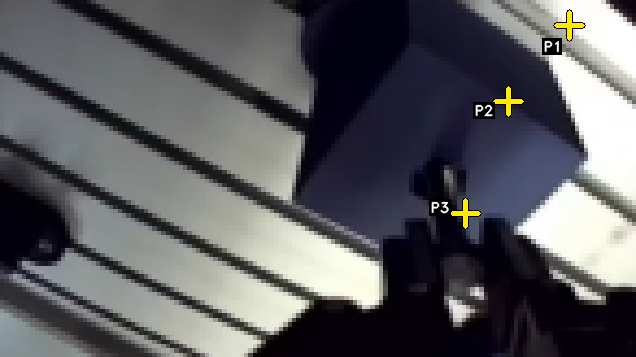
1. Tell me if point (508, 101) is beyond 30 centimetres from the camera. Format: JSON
{"value": false}
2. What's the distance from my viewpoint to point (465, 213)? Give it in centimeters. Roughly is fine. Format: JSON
{"value_cm": 22}
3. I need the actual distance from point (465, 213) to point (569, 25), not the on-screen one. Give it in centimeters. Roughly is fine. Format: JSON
{"value_cm": 10}
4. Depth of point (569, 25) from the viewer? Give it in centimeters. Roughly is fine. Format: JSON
{"value_cm": 24}
